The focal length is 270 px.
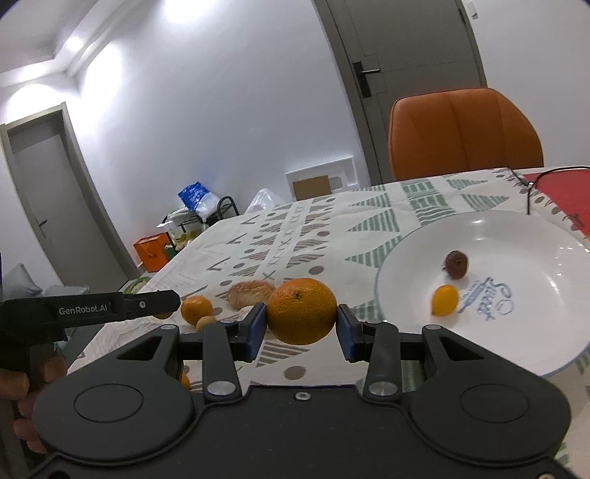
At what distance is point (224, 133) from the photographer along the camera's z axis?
1.75 metres

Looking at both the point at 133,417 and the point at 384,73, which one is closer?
the point at 133,417

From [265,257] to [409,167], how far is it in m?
0.45

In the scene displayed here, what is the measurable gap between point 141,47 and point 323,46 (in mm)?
1464

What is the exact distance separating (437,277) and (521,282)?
8.5 centimetres

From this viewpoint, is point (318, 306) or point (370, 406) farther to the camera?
point (318, 306)

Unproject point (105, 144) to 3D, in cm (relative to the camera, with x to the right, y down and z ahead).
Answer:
(-189.9, -95.5, 201.3)

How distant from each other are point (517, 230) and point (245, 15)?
189.2cm

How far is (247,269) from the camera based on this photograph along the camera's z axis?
1.253 ft

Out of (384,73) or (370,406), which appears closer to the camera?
(370,406)

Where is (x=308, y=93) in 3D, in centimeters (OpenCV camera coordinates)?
(3.0, -91.6, 149.9)

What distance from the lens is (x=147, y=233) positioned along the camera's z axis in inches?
94.63

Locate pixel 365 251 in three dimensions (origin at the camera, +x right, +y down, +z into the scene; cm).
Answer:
(7.6, 0.9, 32.9)

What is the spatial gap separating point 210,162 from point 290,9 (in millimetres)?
1226

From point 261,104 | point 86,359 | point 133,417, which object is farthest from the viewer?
point 261,104

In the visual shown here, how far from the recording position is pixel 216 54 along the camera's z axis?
1.46 meters

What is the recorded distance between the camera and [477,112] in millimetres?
599

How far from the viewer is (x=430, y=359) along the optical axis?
0.232ft

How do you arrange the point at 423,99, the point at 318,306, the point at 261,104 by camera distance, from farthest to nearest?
the point at 261,104 > the point at 423,99 > the point at 318,306

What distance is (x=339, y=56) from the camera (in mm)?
1336

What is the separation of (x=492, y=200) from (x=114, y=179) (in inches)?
113.52

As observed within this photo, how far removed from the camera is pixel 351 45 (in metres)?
1.28

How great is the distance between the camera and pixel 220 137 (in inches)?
69.69
